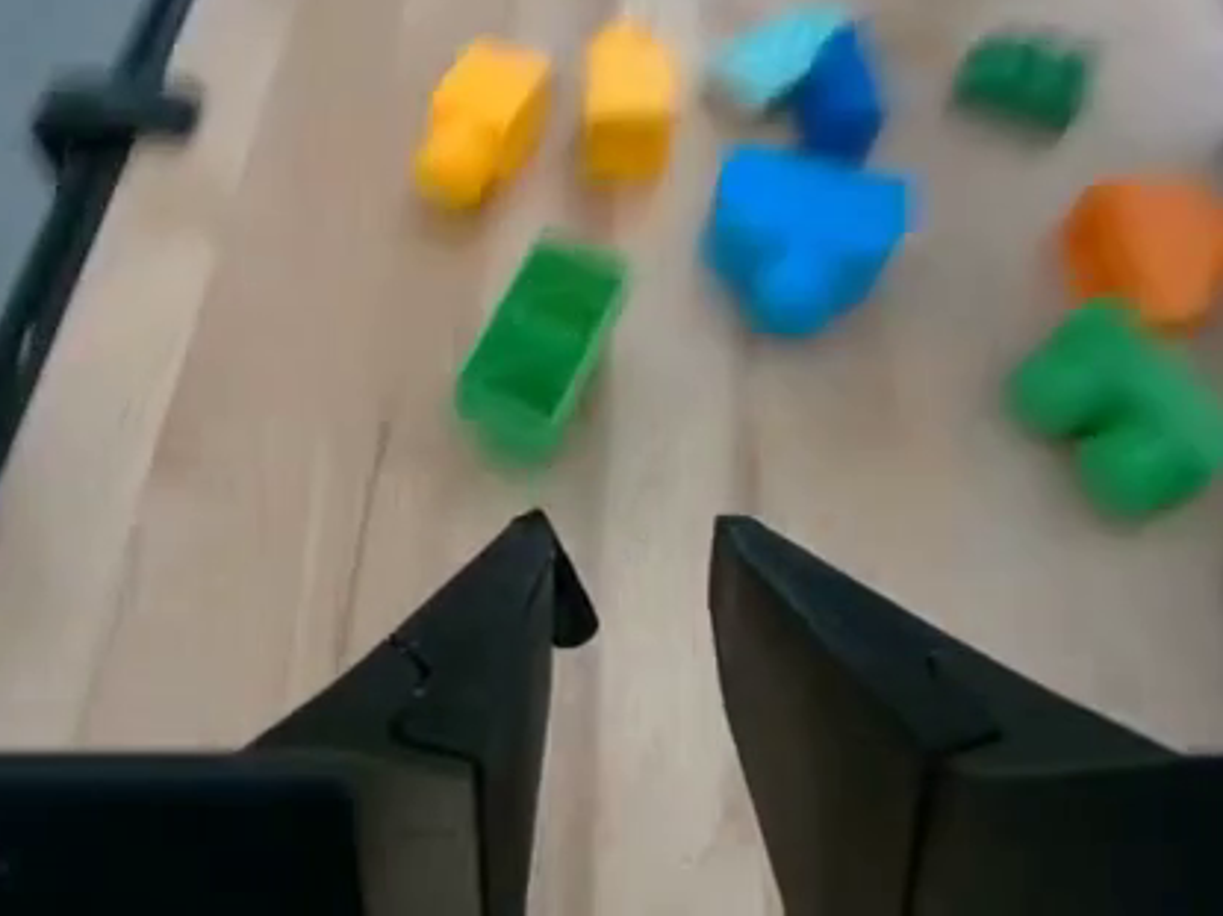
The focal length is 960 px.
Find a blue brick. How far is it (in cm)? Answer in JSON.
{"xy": [806, 228], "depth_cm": 31.7}
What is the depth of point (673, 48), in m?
0.41
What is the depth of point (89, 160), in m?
0.37
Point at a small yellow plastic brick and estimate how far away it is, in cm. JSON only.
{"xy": [490, 92], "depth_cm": 34.9}
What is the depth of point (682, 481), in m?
0.30
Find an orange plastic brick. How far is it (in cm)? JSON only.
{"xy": [1165, 240], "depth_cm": 32.1}
